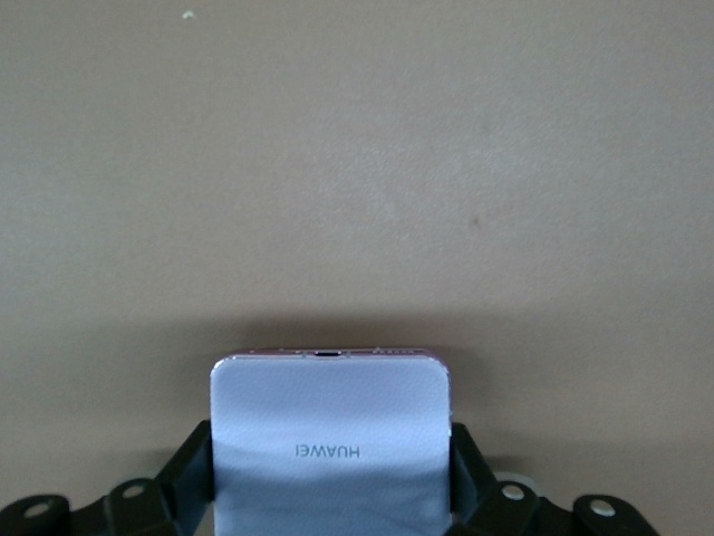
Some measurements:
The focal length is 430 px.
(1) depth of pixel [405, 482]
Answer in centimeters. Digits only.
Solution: 12.6
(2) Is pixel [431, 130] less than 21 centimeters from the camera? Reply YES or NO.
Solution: YES.
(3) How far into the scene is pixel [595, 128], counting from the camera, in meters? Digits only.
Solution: 0.143
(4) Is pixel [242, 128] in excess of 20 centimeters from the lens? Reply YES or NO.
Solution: NO.
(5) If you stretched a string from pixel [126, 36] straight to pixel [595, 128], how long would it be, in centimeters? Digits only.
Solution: 16.5
